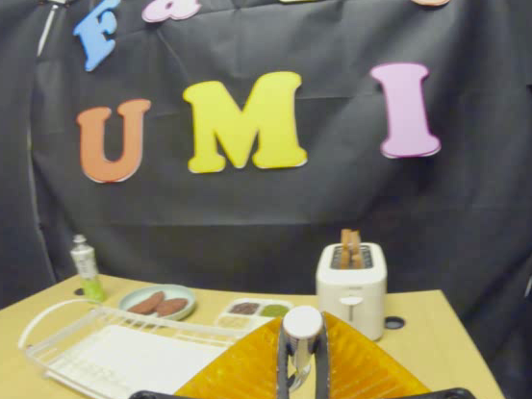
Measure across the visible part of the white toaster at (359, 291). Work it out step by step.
Real size ≈ 12.2 cm
Edge pixels: (316, 291), (386, 291)
Apparent size = 386 − 316 = 70 px
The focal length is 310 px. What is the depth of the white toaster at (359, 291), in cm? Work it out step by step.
Distance from the camera = focal length × real size ÷ apparent size = 310 × 12.2 ÷ 70 = 54.0 cm
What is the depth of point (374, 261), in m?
0.546
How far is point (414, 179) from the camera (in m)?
0.798
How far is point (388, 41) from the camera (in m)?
0.743
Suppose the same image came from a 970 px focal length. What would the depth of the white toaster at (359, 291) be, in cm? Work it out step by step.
Distance from the camera = focal length × real size ÷ apparent size = 970 × 12.2 ÷ 70 = 169.1 cm
